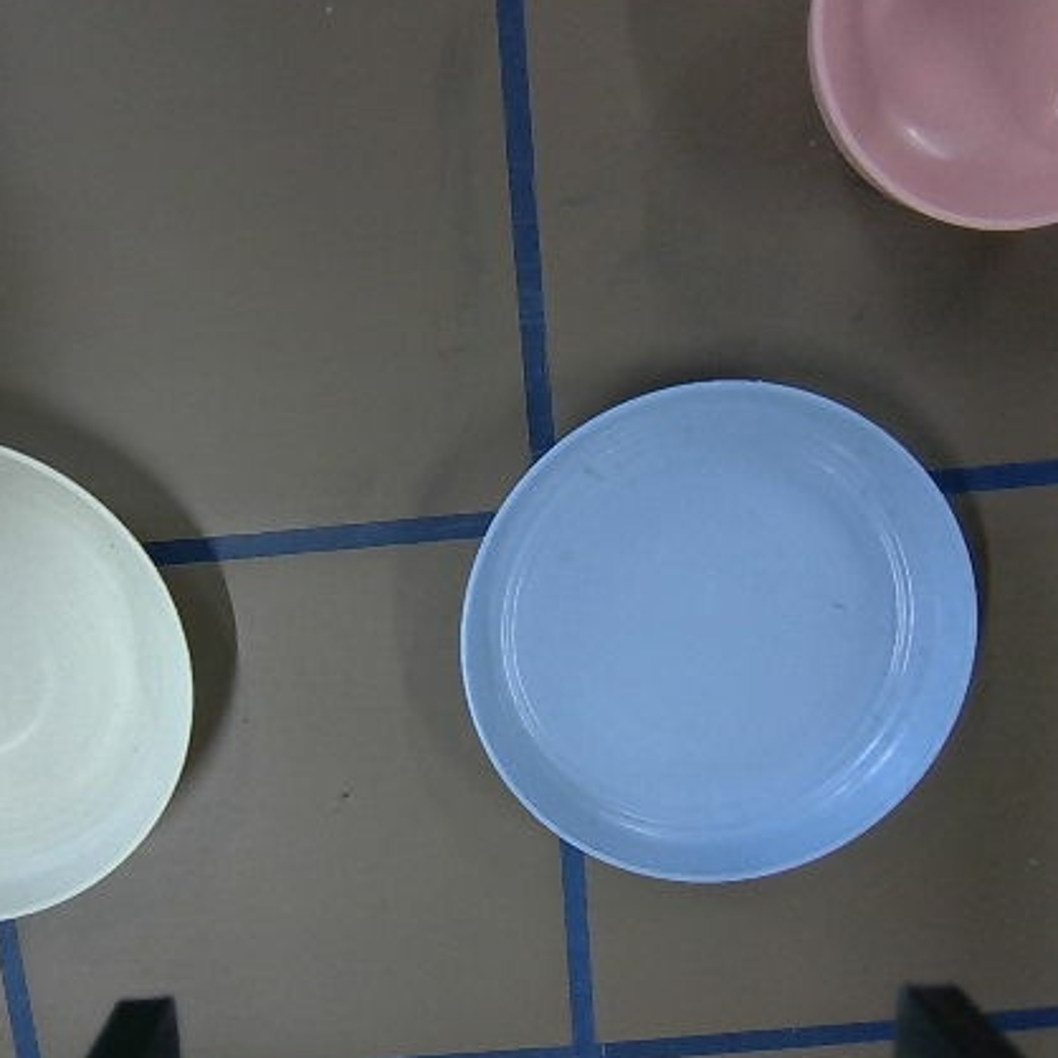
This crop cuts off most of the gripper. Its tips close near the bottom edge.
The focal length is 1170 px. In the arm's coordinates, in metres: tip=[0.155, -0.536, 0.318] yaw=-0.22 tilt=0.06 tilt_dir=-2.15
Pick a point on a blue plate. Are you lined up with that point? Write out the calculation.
Blue plate: pixel (722, 618)
Going straight down, the gripper lands at: (491, 627)
Error right in the image ≈ 0.096 m
Error up in the image ≈ -0.001 m
Image right, in the arm's axes = (cos(yaw), sin(yaw)) = (cos(-0.22), sin(-0.22)) = (0.976, -0.218)
Image up, in the arm's axes = (-sin(yaw), cos(yaw)) = (0.218, 0.976)
Move = error right · image right + error up · image up = 0.096 · (0.976, -0.218) + (-0.001) · (0.218, 0.976) = (0.093, -0.022) m
New position = tip + move = (0.155, -0.536) + (0.093, -0.022) = (0.248, -0.558) m
Distance to move = √(0.093² + (-0.022)²) = 0.096 m
Lined up (within 0.02 m)? 0.096 ≥ 0.02, so no
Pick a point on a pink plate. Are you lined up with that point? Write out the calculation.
Pink plate: pixel (998, 107)
Going straight down, the gripper lands at: (491, 627)
Error right in the image ≈ 0.191 m
Error up in the image ≈ 0.193 m
Image right, in the arm's axes = (cos(yaw), sin(yaw)) = (cos(-0.22), sin(-0.22)) = (0.976, -0.218)
Image up, in the arm's axes = (-sin(yaw), cos(yaw)) = (0.218, 0.976)
Move = error right · image right + error up · image up = 0.191 · (0.976, -0.218) + 0.193 · (0.218, 0.976) = (0.228, 0.147) m
New position = tip + move = (0.155, -0.536) + (0.228, 0.147) = (0.383, -0.389) m
Distance to move = √(0.228² + 0.147²) = 0.271 m
Lined up (within 0.02 m)? 0.271 ≥ 0.02, so no
